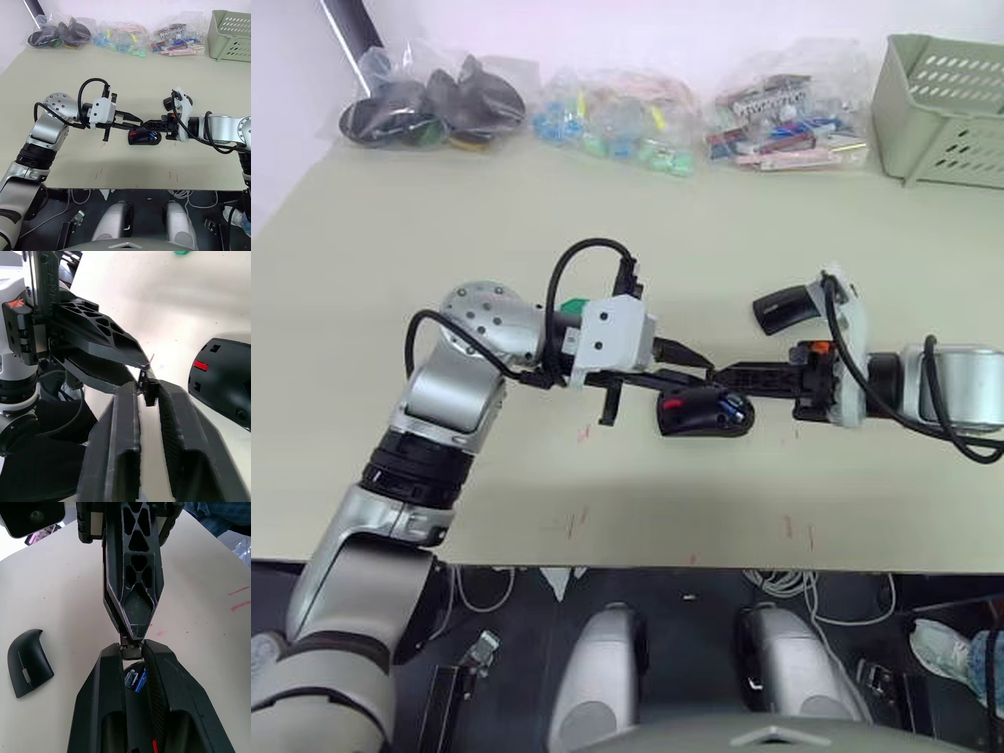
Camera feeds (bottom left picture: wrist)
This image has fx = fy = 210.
Query: camera to the tiny dark receiver at column 131, row 651 distance pls
Result: Depth: 9.9 cm.
Query: Depth reading at point column 116, row 601?
Result: Its depth is about 9.9 cm.
Query: What's the distance from my viewpoint to point column 160, row 568?
Result: Point column 160, row 568 sits about 10.3 cm away.
